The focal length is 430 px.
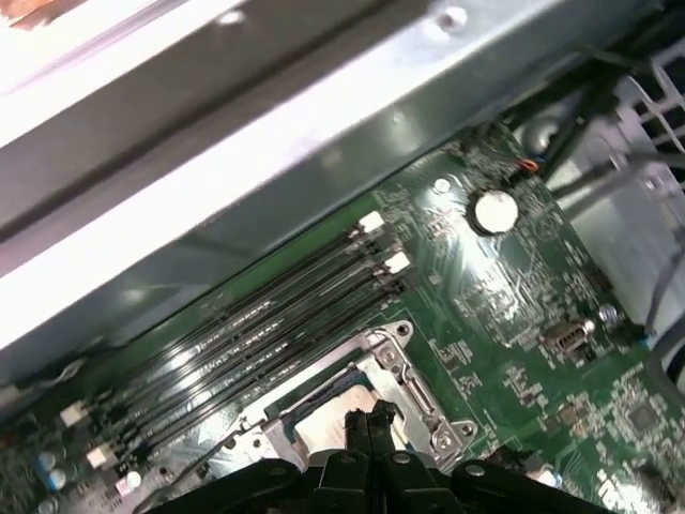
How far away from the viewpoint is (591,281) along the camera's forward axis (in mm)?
203

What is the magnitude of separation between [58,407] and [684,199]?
0.32 meters

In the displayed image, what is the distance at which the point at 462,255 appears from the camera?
0.20m

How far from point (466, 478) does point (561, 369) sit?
0.12 metres

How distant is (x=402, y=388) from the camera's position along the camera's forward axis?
19.2cm

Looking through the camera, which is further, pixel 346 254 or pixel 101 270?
pixel 346 254

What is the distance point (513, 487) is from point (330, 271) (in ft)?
0.39

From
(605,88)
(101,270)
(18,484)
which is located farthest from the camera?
(605,88)

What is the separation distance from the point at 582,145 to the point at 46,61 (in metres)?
0.28

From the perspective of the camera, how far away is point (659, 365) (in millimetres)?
191

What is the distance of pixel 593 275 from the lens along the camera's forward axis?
20.1 centimetres

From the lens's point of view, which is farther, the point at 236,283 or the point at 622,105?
the point at 622,105

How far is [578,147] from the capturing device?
224 mm

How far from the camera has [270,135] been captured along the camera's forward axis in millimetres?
47

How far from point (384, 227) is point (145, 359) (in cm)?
12.3

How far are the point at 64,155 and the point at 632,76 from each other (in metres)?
0.25

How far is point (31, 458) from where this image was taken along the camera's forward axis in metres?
0.19

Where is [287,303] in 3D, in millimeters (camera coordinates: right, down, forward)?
(-25, 19, 195)

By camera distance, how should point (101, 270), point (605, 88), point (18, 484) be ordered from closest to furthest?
point (101, 270)
point (18, 484)
point (605, 88)

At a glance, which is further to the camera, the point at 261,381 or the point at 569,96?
the point at 569,96

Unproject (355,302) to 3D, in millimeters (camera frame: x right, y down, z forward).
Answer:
(7, 18, 196)

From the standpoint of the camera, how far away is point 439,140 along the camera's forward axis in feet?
0.65

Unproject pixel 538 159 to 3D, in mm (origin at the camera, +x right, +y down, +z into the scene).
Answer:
(102, -53, 217)
